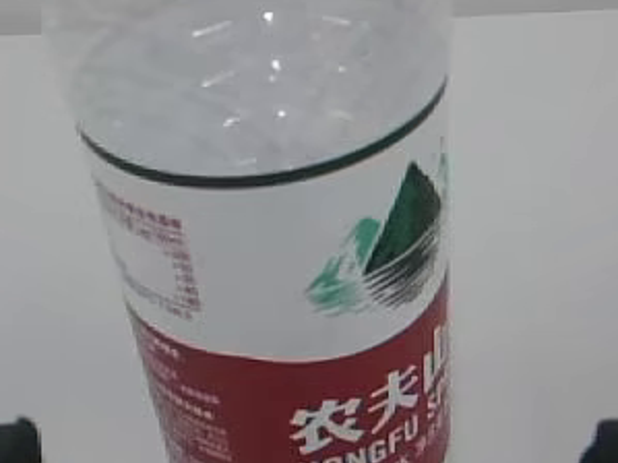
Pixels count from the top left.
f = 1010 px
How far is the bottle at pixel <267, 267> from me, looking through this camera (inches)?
6.1 in.
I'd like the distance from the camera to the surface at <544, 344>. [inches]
11.2 in.
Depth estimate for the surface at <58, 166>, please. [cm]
37.6 cm.
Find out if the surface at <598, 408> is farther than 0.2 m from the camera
Yes.
